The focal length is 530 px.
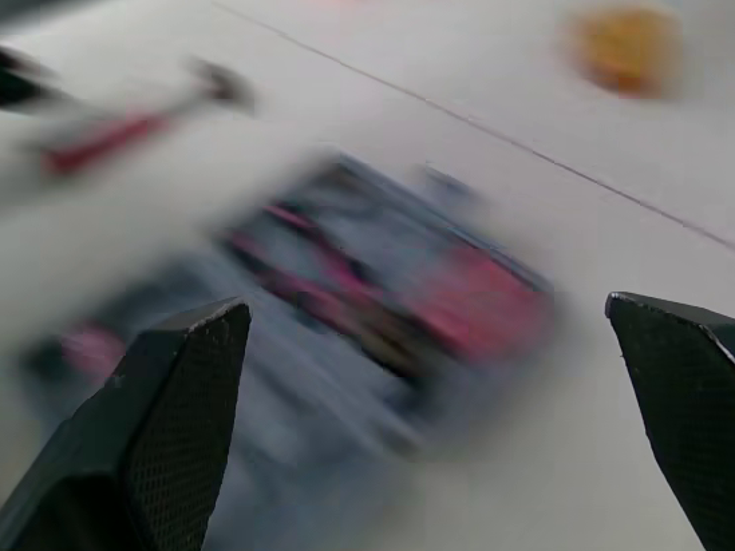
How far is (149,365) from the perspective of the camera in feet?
0.22

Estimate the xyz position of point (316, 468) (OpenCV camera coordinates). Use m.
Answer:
(-0.023, 0.088, 0.239)

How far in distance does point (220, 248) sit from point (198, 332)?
0.908ft

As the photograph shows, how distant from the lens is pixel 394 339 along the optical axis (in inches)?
11.03

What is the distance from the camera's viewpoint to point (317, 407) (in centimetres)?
26.1

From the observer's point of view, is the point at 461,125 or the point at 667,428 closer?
the point at 667,428

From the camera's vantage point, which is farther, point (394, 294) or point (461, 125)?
point (461, 125)

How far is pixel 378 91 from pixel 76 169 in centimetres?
26.3

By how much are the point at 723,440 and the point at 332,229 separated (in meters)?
0.29

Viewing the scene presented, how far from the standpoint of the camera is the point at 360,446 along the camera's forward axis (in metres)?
0.24

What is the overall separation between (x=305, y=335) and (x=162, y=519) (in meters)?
0.23

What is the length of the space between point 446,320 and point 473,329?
15 millimetres

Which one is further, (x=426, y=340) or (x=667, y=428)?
(x=426, y=340)

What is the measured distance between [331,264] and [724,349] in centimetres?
26.3

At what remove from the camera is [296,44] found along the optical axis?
54.1 cm

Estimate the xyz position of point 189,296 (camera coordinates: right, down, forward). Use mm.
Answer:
(-108, 13, 322)

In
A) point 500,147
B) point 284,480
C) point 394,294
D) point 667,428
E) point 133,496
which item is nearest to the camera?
point 133,496

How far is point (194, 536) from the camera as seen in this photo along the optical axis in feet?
0.24

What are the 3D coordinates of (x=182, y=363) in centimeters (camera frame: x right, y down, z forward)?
(-2.4, 1.2, 7.0)

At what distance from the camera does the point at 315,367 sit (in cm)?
27.5

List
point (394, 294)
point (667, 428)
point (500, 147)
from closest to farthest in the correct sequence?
point (667, 428)
point (394, 294)
point (500, 147)

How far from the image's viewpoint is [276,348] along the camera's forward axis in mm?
286

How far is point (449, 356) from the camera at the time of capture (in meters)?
0.27
